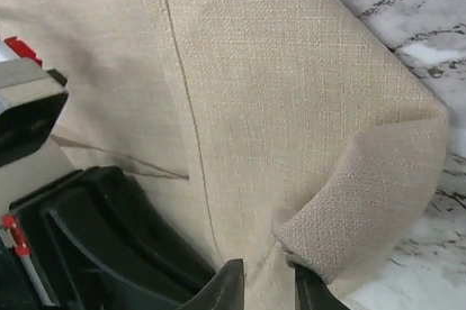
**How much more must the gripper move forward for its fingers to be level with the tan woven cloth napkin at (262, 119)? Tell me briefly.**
Close to 0.070 m.

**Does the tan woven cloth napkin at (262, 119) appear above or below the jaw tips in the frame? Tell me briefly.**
The tan woven cloth napkin at (262, 119) appears above the jaw tips in the frame.

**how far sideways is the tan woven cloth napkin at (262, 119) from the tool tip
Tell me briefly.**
0.004 m left or so.

